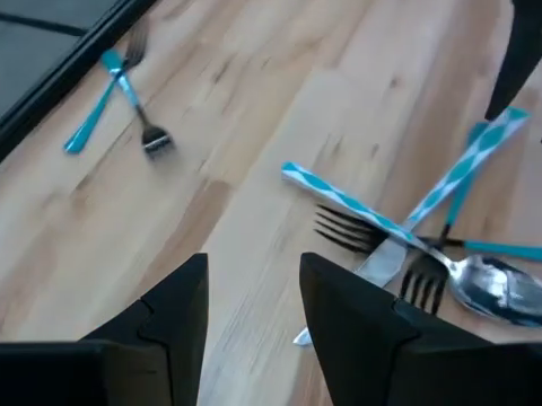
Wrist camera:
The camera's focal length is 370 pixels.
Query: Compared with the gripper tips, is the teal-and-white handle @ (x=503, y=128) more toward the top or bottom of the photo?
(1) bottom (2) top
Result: 2
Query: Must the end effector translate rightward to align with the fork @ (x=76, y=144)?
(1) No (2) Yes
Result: 1
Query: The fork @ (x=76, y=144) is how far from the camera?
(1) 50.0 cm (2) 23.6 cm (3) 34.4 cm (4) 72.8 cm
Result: 3
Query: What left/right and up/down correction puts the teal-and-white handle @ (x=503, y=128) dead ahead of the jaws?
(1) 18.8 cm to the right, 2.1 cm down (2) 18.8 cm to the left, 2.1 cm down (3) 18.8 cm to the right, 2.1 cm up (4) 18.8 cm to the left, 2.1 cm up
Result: 3
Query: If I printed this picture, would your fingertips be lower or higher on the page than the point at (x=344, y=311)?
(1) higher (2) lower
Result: 1
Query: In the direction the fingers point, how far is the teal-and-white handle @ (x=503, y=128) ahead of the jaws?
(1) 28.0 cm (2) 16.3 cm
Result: 2
